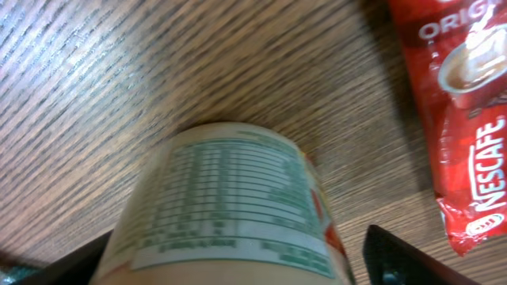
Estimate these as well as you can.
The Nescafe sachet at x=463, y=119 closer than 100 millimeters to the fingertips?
Yes.

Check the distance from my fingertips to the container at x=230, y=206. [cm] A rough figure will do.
My estimate: 4 centimeters.

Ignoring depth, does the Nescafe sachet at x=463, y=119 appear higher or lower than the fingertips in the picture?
The Nescafe sachet at x=463, y=119 is higher in the picture.

